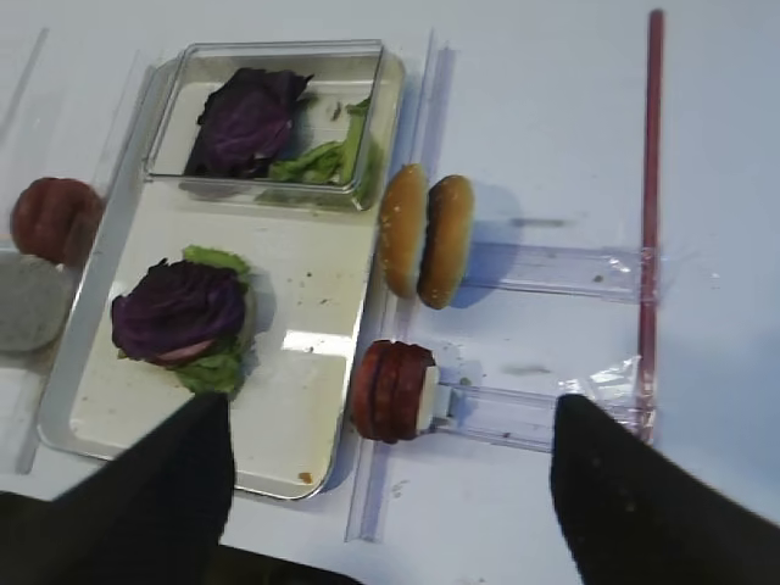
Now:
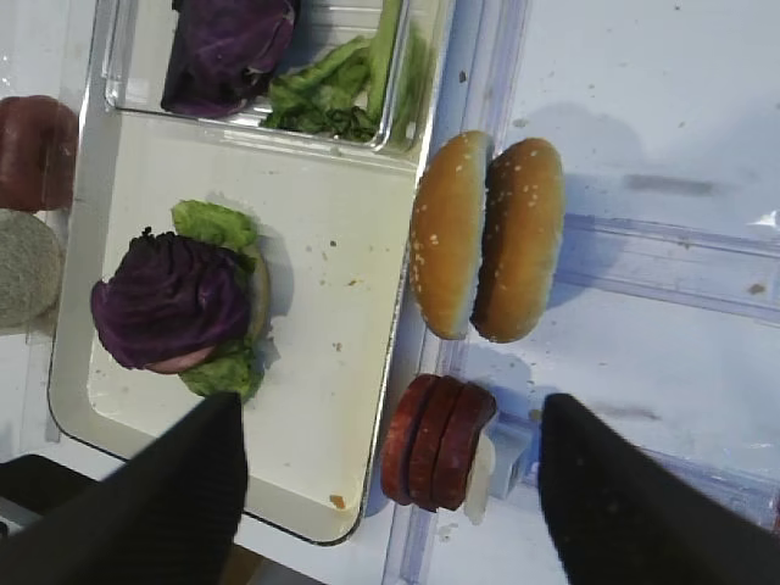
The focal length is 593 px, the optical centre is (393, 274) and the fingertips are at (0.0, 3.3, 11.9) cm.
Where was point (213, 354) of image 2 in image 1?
[212, 347]
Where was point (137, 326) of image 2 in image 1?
[154, 320]
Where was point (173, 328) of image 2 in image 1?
[183, 323]
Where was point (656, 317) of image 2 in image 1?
[538, 303]
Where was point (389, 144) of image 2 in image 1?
[356, 196]
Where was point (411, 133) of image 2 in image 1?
[369, 200]
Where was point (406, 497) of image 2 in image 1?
[371, 425]
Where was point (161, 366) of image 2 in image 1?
[167, 355]
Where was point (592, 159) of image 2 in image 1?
[488, 210]
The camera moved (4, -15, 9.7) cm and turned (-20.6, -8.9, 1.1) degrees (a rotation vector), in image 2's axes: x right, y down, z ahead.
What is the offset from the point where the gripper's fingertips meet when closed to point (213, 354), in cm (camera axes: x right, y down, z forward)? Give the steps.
Match in image 1: (212, 347)
Lens distortion: small
With the camera's turn undone = (212, 347) rotated by (20.6, 8.9, -1.1) degrees = (307, 134)
Shift in y = 134 - 354 = -220 px
Pixels from centre = 134 - 274 = -140 px
Depth = (focal length × move down - pixels from centre × move ahead) / shift = (593 × (-15) - (-140) × 9.7) / (-220) = (-8895 - (-1358)) / (-220) = -7537 / (-220) = 34.3 cm
Right of the camera = (x - centre x) × depth / focal length = (213 - 393) × 34.3 / 593 = -10.4 cm
Down from the camera = (y - centre y) × depth / focal length = (354 - 274) × 34.3 / 593 = 4.6 cm
Offset = (right, down, depth) - fingertips = (-10.4, 4.6, 34.3) - (0.0, 3.3, 11.9) = (-10.4, 1.3, 22.4) cm
Is that point where the fingertips would close? no
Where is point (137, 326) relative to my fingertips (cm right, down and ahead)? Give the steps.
Match in image 1: (154, 320)
Lens distortion: small
With the camera's turn undone = (154, 320) rotated by (20.6, 8.9, -1.1) degrees = (249, 109)
Shift in y = 109 - 326 = -217 px
Pixels from centre = 109 - 274 = -165 px
Depth = (focal length × move down - pixels from centre × move ahead) / shift = (593 × (-15) - (-165) × 9.7) / (-217) = (-8895 - (-1600.5)) / (-217) = -7294.5 / (-217) = 33.6 cm
Right of the camera = (x - centre x) × depth / focal length = (137 - 393) × 33.6 / 593 = -14.5 cm
Down from the camera = (y - centre y) × depth / focal length = (326 - 274) × 33.6 / 593 = 2.9 cm
Offset = (right, down, depth) - fingertips = (-14.5, 2.9, 33.6) - (0.0, 3.3, 11.9) = (-14.5, -0.4, 21.7) cm
Is that point where the fingertips would close? no
